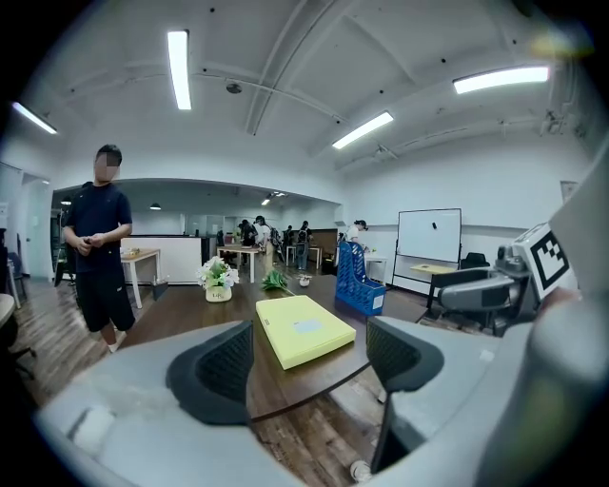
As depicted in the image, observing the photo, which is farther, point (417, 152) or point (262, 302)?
point (417, 152)

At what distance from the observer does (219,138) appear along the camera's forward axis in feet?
7.486

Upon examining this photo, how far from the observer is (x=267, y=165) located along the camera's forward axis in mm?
2886

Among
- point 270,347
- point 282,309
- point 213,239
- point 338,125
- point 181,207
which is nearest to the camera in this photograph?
point 270,347

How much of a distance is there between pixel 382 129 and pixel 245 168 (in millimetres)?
2848

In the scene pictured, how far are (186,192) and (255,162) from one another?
3.469m

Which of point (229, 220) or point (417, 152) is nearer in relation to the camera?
point (417, 152)

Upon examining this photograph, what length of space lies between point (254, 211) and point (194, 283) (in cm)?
373.2

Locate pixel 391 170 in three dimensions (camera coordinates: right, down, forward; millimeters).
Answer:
(1881, -1775, 2798)

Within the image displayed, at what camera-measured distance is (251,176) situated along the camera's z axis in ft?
9.026

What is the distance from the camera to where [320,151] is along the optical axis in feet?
9.918

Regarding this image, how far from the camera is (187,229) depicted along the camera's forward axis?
4396mm

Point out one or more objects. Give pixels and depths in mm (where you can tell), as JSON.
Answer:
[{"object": "holder", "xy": [359, 281]}, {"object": "folder", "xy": [302, 328], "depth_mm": 397}]

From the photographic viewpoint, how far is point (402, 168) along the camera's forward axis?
255.9cm

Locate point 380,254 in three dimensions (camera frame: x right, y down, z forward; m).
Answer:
(1.678, 0.153, 3.208)

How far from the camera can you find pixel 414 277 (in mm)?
2465

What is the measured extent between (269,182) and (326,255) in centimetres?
272.4

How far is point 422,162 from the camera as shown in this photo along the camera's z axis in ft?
7.196
